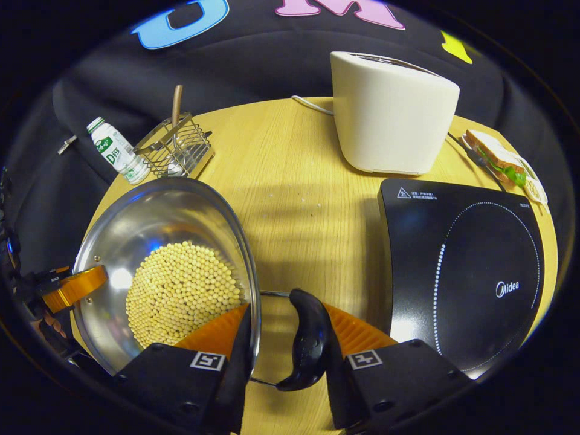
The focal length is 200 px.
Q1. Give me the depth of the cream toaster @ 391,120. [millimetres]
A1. About 158 mm.

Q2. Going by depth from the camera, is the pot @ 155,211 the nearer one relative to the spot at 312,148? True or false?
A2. True.

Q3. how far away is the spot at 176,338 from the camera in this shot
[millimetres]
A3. About 137 mm.

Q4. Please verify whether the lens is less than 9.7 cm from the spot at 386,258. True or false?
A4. False.

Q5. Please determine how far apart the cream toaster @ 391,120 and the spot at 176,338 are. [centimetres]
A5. About 33.7 cm.

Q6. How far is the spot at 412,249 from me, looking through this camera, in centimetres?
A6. About 13.5 cm.

